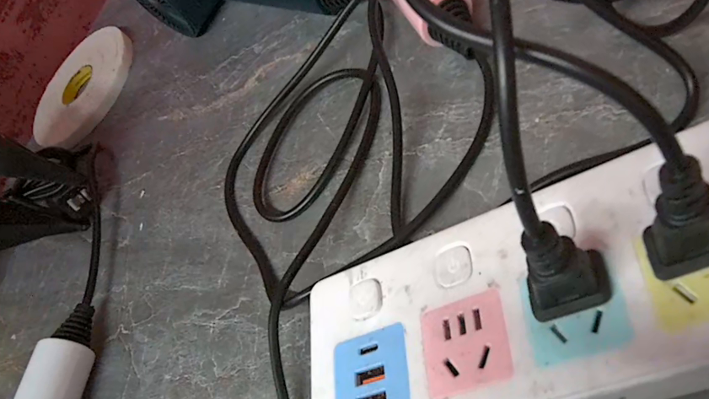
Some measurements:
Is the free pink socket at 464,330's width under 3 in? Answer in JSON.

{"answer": true}

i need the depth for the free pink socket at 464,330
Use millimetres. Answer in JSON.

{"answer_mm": 214}

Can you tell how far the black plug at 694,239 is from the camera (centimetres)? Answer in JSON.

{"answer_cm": 16.9}

